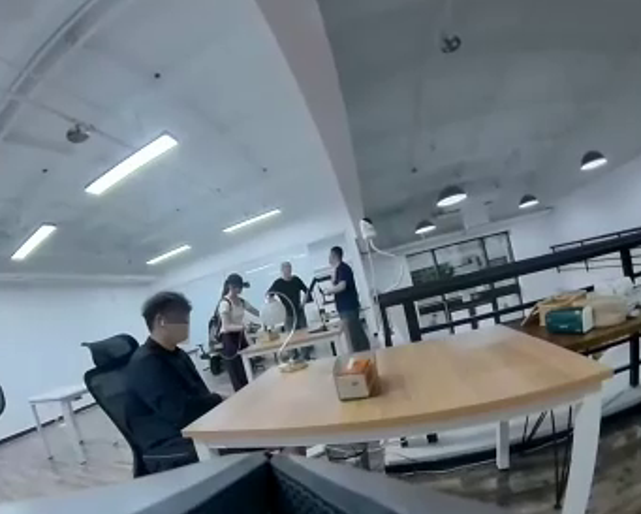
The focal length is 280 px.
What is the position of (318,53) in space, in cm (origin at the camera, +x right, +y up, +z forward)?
(1.8, 96.2, 126.4)

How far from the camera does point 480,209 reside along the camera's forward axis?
21.676 ft

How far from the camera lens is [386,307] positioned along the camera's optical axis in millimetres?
1527

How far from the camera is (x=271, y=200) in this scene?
626.2cm

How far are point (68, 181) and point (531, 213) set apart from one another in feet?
30.479

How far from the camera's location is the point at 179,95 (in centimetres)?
287.2

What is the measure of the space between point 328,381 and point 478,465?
1.071m

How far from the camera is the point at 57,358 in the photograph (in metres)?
3.542

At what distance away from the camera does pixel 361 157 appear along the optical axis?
5.282 meters

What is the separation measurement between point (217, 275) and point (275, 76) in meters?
4.323

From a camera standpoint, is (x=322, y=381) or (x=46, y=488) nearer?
(x=322, y=381)

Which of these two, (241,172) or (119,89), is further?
(241,172)

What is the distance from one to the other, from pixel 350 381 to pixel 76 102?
3.599m

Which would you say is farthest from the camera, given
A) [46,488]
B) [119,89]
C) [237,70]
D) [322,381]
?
[237,70]

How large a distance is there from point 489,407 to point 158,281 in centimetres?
705.5

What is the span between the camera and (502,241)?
21.435 ft

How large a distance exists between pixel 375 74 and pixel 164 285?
595.4 centimetres

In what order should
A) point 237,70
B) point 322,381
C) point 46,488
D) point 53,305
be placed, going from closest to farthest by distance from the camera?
point 322,381, point 46,488, point 237,70, point 53,305

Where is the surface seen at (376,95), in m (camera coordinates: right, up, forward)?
(0.788, 2.176, 3.751)

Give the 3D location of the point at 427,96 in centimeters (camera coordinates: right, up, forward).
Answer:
(155.6, 230.8, 394.7)

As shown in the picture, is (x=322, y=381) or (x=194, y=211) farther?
(x=194, y=211)

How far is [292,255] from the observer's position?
5.999m

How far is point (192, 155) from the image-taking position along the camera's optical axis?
3.989 metres
